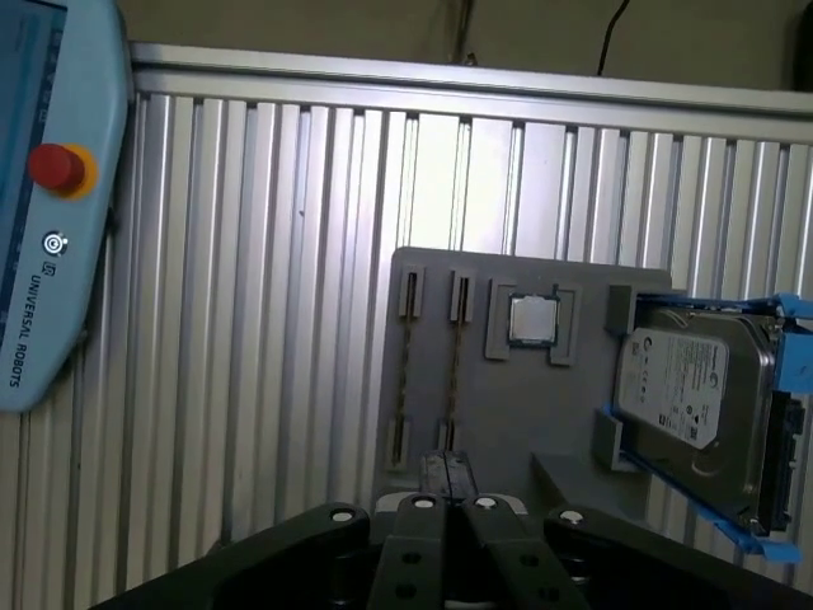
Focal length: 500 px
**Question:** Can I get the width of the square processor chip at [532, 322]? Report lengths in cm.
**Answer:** 3.3 cm.

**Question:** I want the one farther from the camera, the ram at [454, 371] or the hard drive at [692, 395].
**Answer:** The ram.

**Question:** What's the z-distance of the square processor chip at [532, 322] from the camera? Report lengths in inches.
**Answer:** 14.0 in.

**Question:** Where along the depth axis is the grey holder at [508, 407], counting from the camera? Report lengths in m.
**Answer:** 0.370 m.

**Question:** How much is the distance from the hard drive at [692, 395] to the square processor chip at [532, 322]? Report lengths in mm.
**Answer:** 114 mm.

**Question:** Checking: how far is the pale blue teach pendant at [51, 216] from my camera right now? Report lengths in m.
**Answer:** 0.335 m.

